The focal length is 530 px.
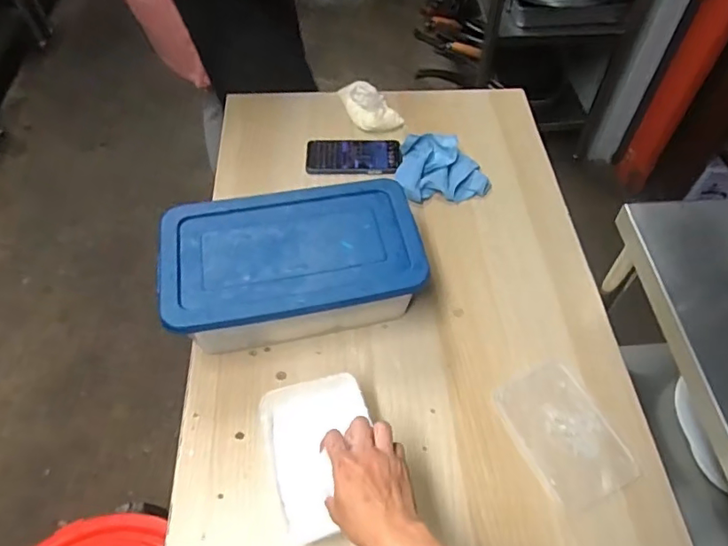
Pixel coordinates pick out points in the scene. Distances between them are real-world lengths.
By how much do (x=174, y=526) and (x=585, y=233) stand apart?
5.413ft

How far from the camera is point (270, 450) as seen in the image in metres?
0.616

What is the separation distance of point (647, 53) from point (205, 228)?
1.580m

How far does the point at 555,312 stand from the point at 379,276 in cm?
28.5

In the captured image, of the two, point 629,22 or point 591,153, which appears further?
point 591,153

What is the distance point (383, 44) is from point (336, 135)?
143.9cm

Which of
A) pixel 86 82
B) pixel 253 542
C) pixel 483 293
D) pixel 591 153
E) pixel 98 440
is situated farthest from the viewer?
pixel 86 82

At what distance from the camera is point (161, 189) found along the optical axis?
2.006 m

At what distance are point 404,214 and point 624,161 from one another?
155.5cm

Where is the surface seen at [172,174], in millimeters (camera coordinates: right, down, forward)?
(-747, -388, 2123)

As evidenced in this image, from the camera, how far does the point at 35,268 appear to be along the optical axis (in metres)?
1.716

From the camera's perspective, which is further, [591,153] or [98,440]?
[591,153]

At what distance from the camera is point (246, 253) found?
695 millimetres

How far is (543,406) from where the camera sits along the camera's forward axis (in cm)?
69.2

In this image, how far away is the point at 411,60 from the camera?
6.983 ft

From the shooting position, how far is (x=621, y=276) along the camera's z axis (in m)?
0.747

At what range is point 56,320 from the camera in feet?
5.269

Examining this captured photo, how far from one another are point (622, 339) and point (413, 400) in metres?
0.541

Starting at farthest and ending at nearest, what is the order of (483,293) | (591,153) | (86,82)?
(86,82), (591,153), (483,293)

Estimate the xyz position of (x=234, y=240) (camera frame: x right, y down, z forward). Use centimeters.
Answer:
(-16.9, -4.3, 70.8)

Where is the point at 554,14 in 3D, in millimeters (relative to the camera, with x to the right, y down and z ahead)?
(571, -772, 1547)

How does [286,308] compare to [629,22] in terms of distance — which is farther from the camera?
[629,22]

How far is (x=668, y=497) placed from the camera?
0.624 m
